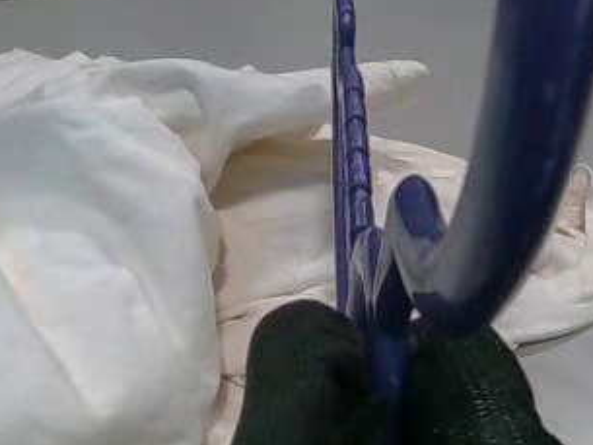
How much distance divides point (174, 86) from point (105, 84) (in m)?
0.022

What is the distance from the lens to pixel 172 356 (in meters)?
0.215

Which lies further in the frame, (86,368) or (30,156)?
(30,156)

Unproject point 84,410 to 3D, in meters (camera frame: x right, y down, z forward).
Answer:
(-0.052, 0.047, 0.192)

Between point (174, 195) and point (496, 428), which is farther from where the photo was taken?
point (174, 195)

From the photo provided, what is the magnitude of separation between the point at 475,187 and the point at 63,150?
0.689 feet

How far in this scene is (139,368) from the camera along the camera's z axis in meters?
0.207

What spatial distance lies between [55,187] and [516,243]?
21.4 cm

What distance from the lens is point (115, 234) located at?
240 mm

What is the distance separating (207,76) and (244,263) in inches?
2.52

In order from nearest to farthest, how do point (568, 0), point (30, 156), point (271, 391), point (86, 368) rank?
point (568, 0) → point (271, 391) → point (86, 368) → point (30, 156)

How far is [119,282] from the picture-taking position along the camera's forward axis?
0.740 ft

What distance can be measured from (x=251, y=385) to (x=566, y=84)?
0.145ft

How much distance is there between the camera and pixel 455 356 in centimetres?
7.3

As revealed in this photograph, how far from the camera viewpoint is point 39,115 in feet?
0.828

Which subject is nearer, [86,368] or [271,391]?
[271,391]

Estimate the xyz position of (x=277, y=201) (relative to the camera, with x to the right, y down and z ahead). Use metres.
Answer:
(-0.007, -0.007, 0.292)

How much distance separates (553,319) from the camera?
0.281 meters

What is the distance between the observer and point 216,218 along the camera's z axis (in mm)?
257

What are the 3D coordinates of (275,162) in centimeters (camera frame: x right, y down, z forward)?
(-0.8, -2.2, 29.5)

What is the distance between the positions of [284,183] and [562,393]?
0.124m

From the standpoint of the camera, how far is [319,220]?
0.960 feet

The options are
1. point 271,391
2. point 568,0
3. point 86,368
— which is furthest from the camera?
point 86,368
